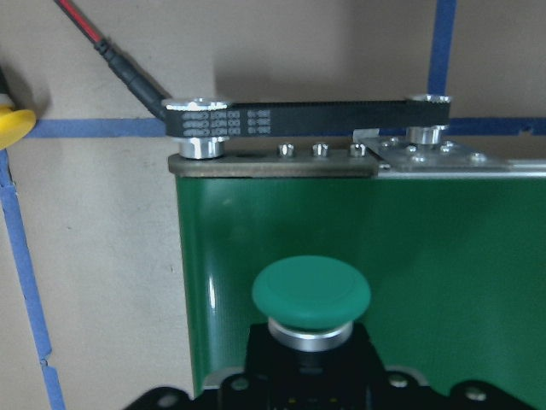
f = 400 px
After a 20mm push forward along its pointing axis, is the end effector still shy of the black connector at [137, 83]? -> Yes.
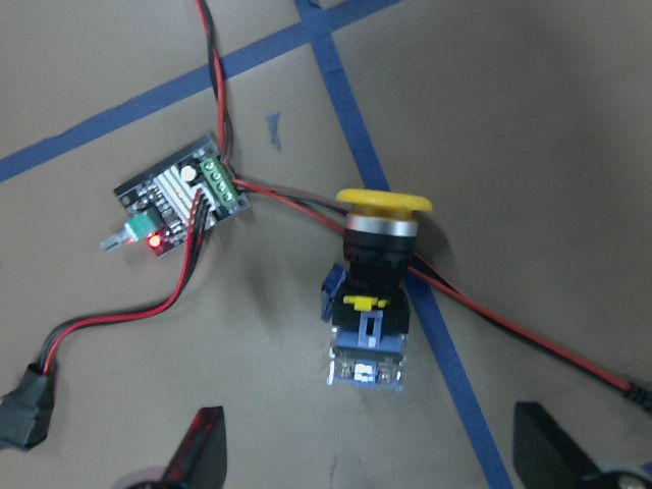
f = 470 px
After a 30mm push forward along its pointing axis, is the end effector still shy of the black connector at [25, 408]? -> Yes.
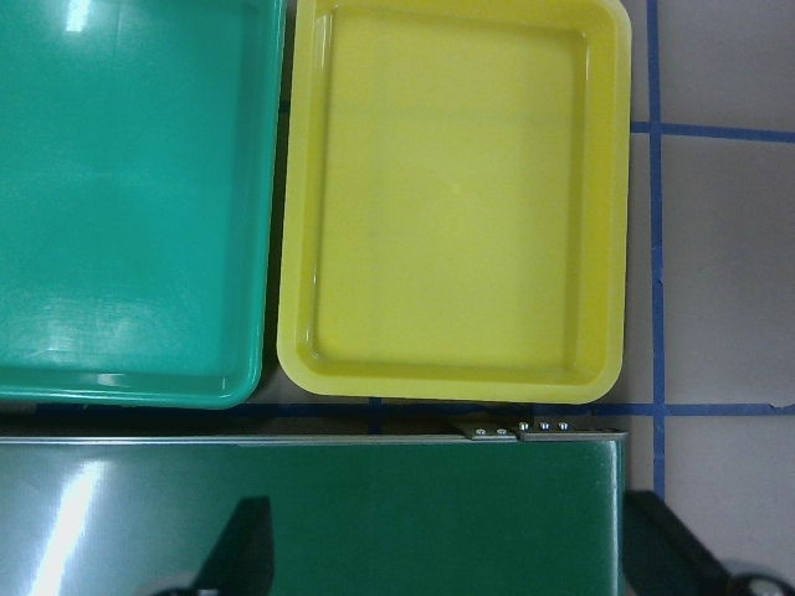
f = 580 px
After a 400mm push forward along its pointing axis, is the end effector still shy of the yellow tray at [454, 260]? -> No.
